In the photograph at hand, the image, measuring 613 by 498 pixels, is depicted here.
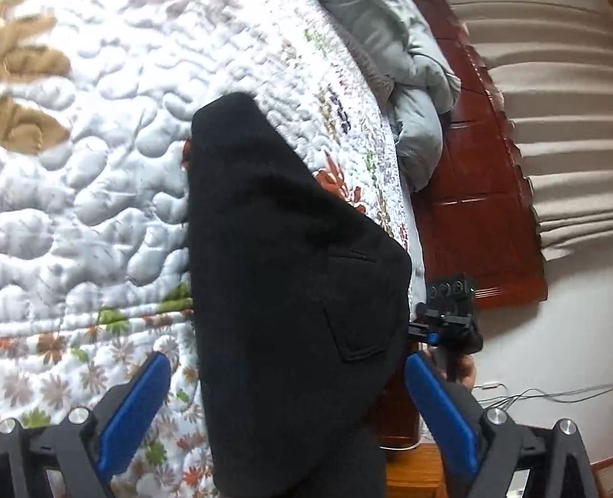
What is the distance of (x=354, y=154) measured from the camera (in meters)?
0.471

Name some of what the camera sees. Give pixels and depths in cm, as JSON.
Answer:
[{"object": "red-brown headboard", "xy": [477, 189], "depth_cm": 109.9}, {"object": "quilted floral bedspread", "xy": [44, 199], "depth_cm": 8.1}, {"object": "wooden nightstand", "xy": [415, 482], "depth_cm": 91.1}, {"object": "black pants", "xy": [285, 272], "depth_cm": 18.0}, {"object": "grey duvet", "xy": [410, 84], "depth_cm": 84.3}]

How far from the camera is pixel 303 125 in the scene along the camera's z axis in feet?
0.991

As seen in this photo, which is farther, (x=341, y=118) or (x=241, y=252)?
(x=341, y=118)

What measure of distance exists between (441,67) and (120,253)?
1203 mm

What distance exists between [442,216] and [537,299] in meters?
0.584

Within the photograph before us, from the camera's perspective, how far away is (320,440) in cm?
16.6

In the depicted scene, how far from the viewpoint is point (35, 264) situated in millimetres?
75

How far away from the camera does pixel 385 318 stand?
278 mm

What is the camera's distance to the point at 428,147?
889mm

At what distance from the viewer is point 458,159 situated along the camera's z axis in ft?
3.700

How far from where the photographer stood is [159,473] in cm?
9.8

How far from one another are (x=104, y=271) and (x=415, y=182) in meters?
1.127

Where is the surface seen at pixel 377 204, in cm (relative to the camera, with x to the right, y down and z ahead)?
(12.6, -7.9, 51.2)

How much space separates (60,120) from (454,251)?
1.261m

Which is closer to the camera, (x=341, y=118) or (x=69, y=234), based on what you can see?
(x=69, y=234)

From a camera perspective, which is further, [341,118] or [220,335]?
[341,118]

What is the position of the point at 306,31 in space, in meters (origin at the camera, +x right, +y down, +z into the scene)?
(0.008, -0.392, 0.426)
